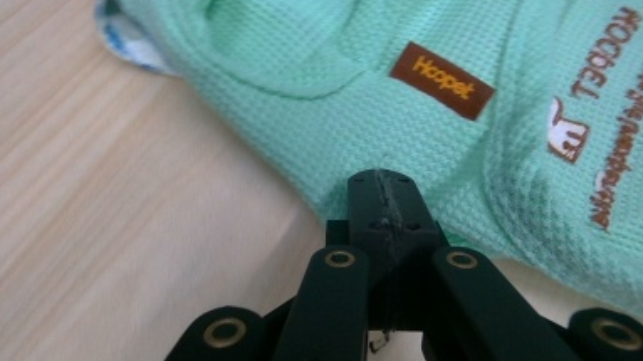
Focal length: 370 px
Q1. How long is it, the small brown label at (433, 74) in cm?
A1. 2.7 cm

